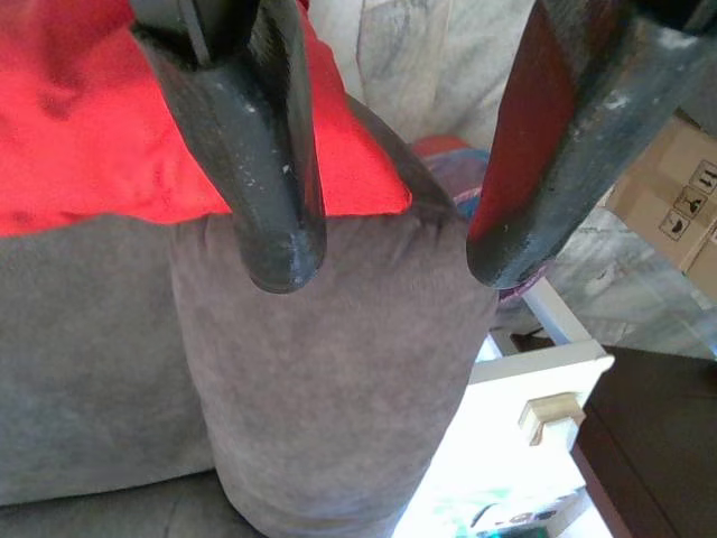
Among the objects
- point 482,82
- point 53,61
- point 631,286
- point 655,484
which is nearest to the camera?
point 53,61

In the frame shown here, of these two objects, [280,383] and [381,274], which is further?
[280,383]

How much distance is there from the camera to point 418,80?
2.545 ft

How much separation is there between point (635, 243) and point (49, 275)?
126.3 centimetres

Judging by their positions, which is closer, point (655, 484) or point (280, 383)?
point (280, 383)

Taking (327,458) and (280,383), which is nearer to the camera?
(280,383)

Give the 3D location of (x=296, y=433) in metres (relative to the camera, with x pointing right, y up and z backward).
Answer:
(-0.058, -0.145, -0.399)

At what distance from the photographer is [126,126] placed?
248 millimetres

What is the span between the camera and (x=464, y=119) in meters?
0.840

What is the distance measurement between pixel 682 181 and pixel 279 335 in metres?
0.895

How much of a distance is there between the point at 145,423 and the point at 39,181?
0.384m

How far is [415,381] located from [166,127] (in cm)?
25.6

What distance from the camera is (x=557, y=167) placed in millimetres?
63

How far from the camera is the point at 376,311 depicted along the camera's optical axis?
0.311 m

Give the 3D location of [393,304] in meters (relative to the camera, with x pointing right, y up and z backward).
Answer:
(0.023, -0.022, -0.311)

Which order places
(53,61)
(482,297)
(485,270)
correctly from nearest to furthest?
(485,270), (53,61), (482,297)

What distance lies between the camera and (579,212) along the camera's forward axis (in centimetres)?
7.0

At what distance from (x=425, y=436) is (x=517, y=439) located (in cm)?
66.1

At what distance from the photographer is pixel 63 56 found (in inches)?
9.77

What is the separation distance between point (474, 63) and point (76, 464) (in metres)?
0.865

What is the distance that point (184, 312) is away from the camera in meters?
0.370

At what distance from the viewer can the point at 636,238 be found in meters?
1.139

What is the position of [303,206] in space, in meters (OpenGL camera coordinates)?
(-0.009, 0.011, -0.072)
